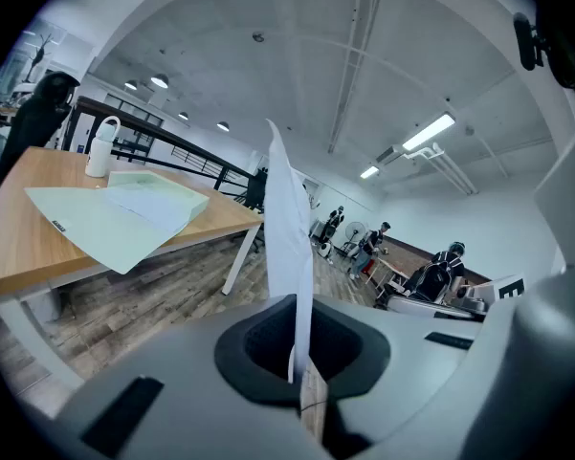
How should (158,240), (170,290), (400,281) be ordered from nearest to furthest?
(158,240) → (170,290) → (400,281)

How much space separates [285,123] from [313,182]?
2332mm

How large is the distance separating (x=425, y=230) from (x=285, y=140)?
5.39m

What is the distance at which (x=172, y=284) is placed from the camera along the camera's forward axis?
93.4cm

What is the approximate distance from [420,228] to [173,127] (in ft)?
32.02

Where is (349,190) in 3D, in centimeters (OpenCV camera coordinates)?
(238.4, -150.9, 516.9)

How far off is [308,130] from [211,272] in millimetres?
4890

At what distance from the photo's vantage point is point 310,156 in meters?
5.08

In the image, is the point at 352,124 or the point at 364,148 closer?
the point at 352,124

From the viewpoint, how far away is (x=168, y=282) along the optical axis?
926 millimetres

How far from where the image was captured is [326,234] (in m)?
4.98

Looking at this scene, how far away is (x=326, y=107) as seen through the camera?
2.90m

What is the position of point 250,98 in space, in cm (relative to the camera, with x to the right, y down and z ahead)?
(-116.8, -397.9, 341.9)

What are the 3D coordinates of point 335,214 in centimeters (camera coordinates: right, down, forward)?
(171.9, -55.1, 502.0)

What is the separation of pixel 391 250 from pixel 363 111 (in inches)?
146.20

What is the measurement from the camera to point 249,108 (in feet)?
12.88

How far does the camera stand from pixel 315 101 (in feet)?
9.34

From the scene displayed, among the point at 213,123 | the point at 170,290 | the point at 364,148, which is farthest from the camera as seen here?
the point at 213,123

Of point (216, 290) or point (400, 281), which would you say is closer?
point (216, 290)

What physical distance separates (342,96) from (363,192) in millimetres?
3663

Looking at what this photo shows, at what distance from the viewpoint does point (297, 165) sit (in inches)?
205.94

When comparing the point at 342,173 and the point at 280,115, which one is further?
the point at 342,173

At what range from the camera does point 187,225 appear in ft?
1.33
